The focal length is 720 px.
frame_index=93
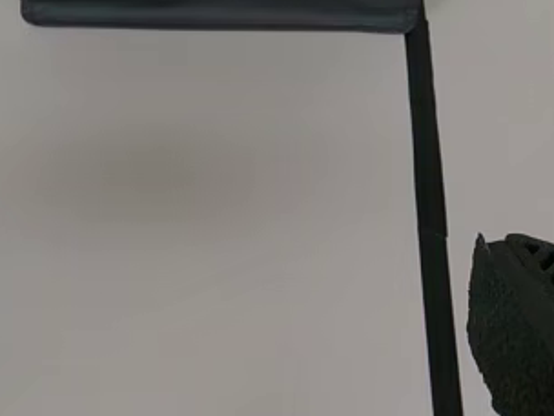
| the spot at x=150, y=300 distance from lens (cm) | 45.2 |
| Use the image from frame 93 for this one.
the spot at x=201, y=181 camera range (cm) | 48.7 |
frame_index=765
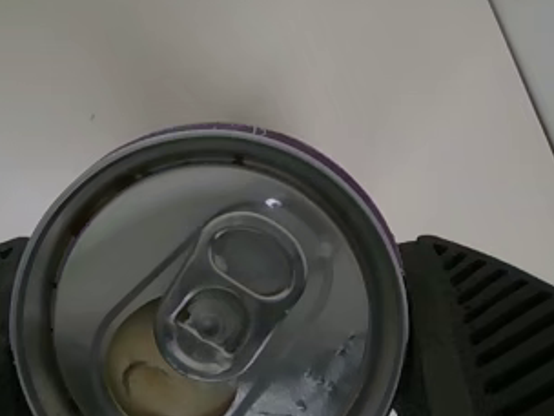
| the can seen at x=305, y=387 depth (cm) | 9.6 |
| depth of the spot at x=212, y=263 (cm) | 9.4 |
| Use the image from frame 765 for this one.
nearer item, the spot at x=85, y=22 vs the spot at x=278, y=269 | spot at x=278, y=269 |
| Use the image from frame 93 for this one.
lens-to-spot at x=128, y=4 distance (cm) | 53.0 |
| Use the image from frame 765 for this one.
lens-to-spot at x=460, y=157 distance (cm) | 25.7 |
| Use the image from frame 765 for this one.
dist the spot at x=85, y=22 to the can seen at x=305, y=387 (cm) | 19.1 |
